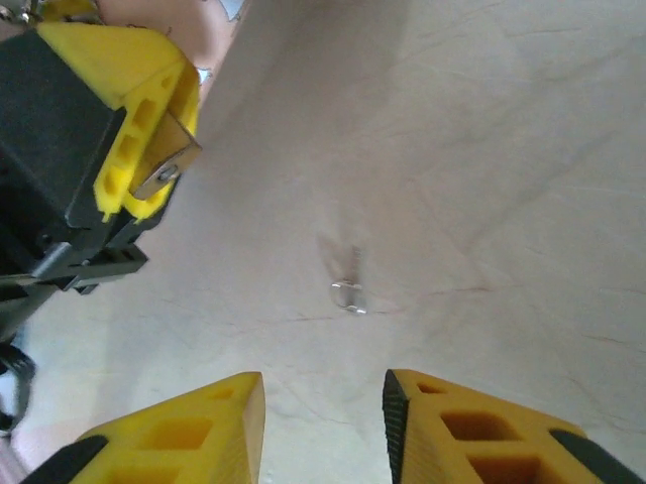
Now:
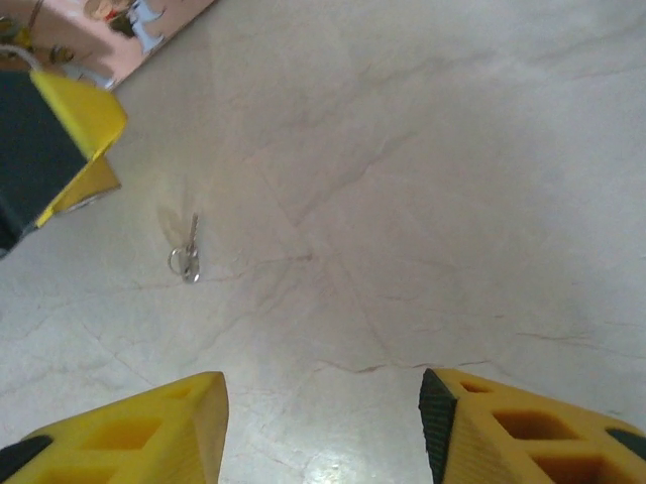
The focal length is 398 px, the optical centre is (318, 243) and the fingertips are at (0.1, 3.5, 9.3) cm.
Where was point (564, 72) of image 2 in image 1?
out of view
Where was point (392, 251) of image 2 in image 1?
[594, 280]
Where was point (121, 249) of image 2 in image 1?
[288, 282]
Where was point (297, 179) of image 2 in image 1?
[464, 202]
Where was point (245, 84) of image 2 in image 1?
[400, 108]
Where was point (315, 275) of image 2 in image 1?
[493, 309]
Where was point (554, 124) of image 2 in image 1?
out of view
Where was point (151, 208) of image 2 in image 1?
[312, 241]
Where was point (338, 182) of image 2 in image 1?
[515, 201]
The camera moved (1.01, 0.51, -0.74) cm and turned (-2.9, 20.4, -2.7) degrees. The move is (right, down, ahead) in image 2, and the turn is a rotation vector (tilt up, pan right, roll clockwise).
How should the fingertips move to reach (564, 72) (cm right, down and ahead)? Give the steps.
Match in image 1: out of view, so can't triangulate
Depth: about 14.8 cm
Right of the camera: about 9.3 cm
Down from the camera: about -6.5 cm
From the fingertips = (right, down, depth) - fingertips = (9.3, -6.5, 14.8) - (0.1, 3.5, 9.3) = (9.2, -10.0, 5.5) cm
Between the fingers? no
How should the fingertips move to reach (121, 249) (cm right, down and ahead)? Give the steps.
Match in image 1: (288, 282)
Lens distortion: small
Corrected for the turn = (288, 282) rotated by (2.9, -20.4, 2.7) degrees = (134, 259)
Parallax in x = 134 - 121 = 13 px
Pixels from centre = 134 - 318 = -184 px
Depth = (focal length * move right - pixels from centre * move ahead) / parallax = (398 * 1.01 - (-184) * (-0.74)) / 13 = (401.98 - 136.16) / 13 = 265.82 / 13 = 20.4 cm
Right of the camera = (x - centre x) * depth / focal length = (121 - 318) * 20.4 / 398 = -10.1 cm
Down from the camera = (y - centre y) * depth / focal length = (249 - 243) * 20.4 / 398 = 0.3 cm
From the fingertips = (right, down, depth) - fingertips = (-10.1, 0.3, 20.4) - (0.1, 3.5, 9.3) = (-10.2, -3.2, 11.1) cm
Between the fingers? no
